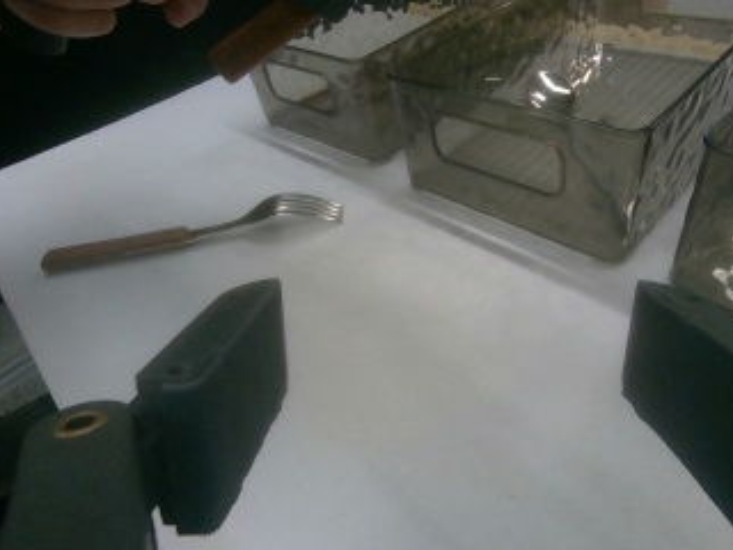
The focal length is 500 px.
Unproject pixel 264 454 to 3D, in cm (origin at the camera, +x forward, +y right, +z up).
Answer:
(21.4, -4.2, -7.6)

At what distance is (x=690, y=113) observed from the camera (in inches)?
8.67

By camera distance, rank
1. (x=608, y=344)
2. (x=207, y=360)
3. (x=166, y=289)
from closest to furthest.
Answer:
(x=207, y=360) → (x=608, y=344) → (x=166, y=289)

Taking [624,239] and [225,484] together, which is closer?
[225,484]

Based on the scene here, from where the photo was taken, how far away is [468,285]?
25.9 cm

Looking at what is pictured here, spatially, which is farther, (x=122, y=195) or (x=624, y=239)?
(x=122, y=195)

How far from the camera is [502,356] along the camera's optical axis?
0.730 ft

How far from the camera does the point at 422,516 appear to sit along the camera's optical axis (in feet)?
0.592

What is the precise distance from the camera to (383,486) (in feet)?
0.631

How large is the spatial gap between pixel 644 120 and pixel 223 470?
365mm

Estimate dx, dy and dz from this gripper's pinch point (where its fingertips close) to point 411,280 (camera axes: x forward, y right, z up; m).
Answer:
(0.159, 0.006, 0.003)

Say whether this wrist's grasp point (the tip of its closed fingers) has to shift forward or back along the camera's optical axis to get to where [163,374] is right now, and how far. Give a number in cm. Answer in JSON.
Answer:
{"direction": "back", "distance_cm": 4.3}

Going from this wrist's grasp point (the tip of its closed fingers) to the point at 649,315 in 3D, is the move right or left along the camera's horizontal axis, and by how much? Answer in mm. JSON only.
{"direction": "right", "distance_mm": 34}

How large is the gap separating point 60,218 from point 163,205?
0.086 meters

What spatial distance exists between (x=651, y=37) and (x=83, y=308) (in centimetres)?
47.5

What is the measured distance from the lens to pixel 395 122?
35.2cm

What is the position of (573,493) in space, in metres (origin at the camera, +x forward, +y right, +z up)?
(0.173, 0.075, -0.079)

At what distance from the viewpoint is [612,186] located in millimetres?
218

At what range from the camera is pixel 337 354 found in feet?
0.803

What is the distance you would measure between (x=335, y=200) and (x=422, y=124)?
8.5 cm

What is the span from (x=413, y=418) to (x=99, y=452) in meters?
0.165

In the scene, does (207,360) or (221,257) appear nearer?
(207,360)

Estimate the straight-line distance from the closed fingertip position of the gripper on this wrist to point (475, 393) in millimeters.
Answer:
114

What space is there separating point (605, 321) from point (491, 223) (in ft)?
0.305

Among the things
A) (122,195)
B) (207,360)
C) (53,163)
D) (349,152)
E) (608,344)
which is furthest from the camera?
(53,163)

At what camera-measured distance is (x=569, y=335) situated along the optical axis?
0.729 feet

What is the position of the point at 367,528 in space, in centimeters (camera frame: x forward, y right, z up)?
(18.3, 0.1, -9.3)
